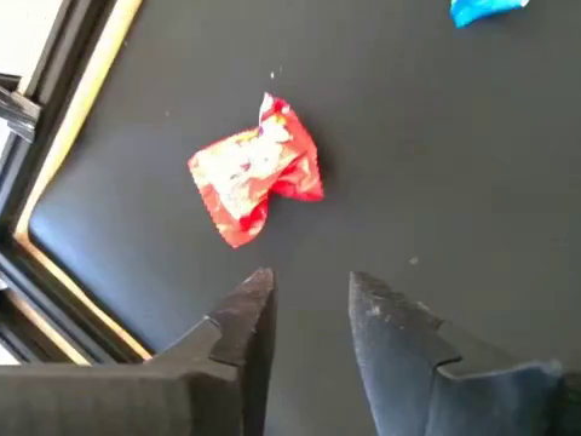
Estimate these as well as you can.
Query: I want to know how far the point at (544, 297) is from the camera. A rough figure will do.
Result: 0.21 m
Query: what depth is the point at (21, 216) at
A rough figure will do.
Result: 0.30 m
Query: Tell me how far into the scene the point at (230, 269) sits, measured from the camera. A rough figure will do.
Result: 0.26 m
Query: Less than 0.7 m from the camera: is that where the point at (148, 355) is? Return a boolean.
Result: true
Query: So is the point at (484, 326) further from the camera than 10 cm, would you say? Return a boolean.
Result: true
